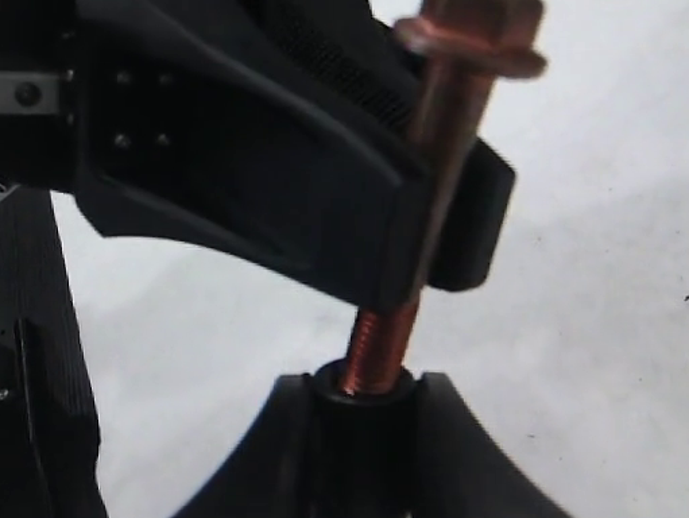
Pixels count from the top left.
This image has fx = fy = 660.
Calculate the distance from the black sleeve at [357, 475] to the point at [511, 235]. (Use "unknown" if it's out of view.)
0.272 metres
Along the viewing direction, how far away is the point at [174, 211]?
0.120 metres
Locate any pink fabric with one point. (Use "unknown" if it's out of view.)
unknown
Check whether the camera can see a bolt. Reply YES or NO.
YES
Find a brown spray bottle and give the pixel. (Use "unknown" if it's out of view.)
unknown
